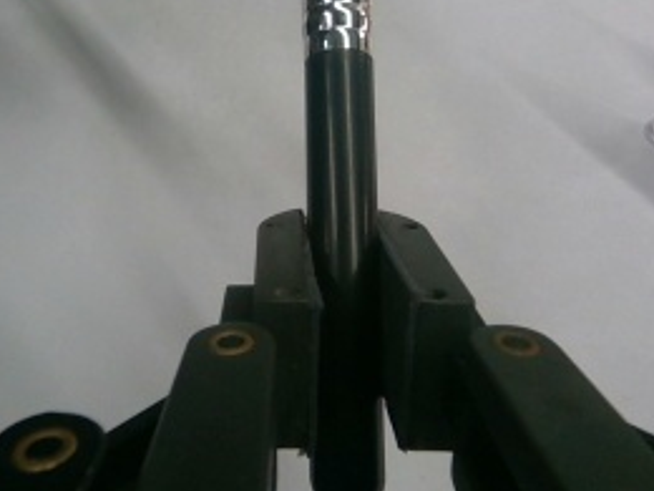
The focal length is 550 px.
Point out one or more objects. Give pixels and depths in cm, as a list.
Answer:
- brush (338,185): 8.7 cm

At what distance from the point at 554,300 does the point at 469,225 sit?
0.040 meters

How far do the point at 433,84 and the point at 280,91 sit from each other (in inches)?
2.65

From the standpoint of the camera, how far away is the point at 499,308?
19.7 centimetres

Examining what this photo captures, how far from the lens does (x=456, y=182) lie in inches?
8.63

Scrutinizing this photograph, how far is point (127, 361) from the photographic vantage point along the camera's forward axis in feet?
0.574

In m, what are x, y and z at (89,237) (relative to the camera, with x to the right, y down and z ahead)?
(-0.086, -0.003, 0.192)

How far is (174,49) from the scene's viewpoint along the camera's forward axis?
23.6 centimetres

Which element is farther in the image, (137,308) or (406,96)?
(406,96)

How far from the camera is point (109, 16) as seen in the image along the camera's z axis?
9.49 inches

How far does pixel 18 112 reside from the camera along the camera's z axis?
0.213m

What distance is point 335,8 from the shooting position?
84 millimetres

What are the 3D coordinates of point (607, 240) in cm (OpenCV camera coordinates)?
(10.6, -0.2, 21.4)

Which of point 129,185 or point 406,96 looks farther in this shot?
point 406,96

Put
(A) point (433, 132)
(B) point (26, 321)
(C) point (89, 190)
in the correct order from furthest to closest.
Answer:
(A) point (433, 132), (C) point (89, 190), (B) point (26, 321)

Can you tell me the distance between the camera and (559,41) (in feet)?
0.856

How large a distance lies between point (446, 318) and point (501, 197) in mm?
160

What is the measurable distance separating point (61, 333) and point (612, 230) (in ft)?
0.669
